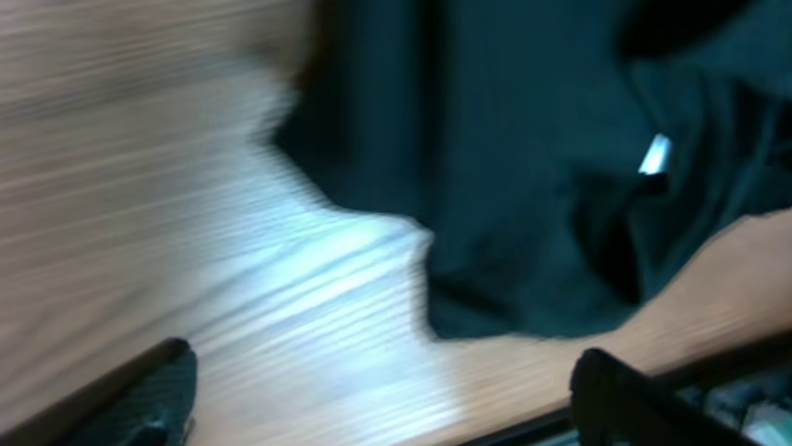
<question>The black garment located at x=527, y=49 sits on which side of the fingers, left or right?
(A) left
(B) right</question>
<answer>(B) right</answer>
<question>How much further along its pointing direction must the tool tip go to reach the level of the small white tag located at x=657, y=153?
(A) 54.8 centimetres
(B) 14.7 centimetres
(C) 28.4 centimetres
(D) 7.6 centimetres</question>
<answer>(B) 14.7 centimetres</answer>
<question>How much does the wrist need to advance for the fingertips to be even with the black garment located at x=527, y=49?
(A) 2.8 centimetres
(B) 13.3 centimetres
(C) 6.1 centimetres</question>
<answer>(B) 13.3 centimetres</answer>
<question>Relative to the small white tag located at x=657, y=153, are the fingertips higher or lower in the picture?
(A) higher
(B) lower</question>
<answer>(B) lower</answer>
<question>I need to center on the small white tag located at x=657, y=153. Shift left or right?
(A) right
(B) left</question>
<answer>(A) right</answer>
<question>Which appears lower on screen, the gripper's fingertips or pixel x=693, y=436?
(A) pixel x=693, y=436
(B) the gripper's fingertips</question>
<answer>(A) pixel x=693, y=436</answer>
